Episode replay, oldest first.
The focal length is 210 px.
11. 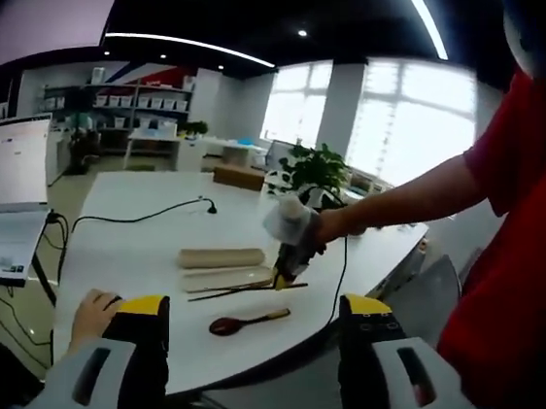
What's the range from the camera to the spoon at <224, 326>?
About 13.2 inches.
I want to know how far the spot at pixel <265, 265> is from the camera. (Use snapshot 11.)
Depth: 22.5 inches.
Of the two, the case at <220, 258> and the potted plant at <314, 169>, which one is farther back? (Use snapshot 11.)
The potted plant is more distant.
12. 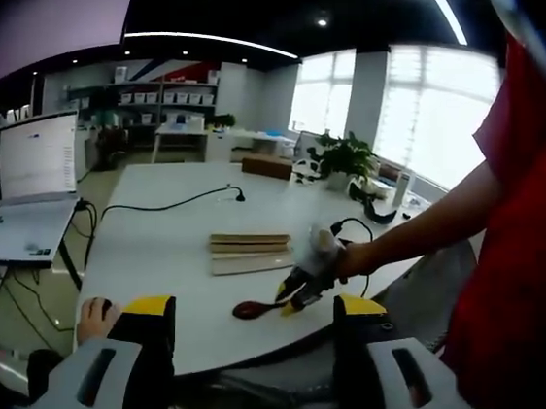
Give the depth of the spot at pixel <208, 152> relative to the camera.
About 119.1 inches from the camera.
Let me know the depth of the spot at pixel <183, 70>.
175.6 inches.
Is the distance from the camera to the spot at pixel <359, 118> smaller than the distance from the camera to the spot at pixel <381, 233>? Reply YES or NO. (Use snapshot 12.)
NO
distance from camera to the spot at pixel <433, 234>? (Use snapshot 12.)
The spot at pixel <433, 234> sits about 10.2 inches away.
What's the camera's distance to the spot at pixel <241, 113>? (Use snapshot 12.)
Close to 219.4 inches.
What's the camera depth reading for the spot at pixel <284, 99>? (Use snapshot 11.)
162.1 inches, roughly.
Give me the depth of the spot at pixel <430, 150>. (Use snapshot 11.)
Estimated at 74.2 inches.
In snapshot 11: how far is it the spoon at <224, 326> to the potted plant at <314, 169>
The distance is about 40.4 inches.
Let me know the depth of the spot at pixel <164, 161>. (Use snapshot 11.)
156.8 inches from the camera.
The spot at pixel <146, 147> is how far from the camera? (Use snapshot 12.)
It's roughly 182.4 inches from the lens.
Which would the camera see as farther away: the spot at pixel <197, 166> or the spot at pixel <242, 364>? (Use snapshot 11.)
The spot at pixel <197, 166> is the farther one.
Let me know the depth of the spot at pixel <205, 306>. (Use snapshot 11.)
Roughly 14.9 inches from the viewpoint.
